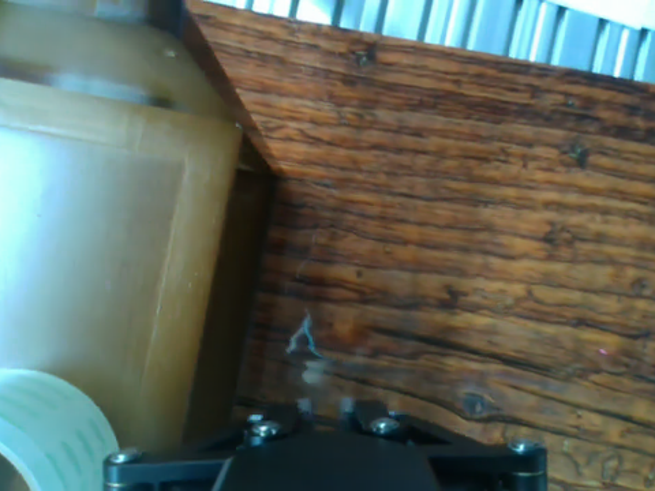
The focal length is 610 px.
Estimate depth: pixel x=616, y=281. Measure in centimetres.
Approx. 56.5 cm.

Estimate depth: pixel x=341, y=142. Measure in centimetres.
Approx. 56.2 cm.

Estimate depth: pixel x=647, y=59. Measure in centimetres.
Approx. 56.8 cm.

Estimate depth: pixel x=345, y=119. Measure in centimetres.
Approx. 56.3 cm.

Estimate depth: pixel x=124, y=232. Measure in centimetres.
Approx. 29.3 cm.

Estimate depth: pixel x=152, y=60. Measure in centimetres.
Approx. 20.7 cm.

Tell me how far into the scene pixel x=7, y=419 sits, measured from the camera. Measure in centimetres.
Approx. 23.9 cm.

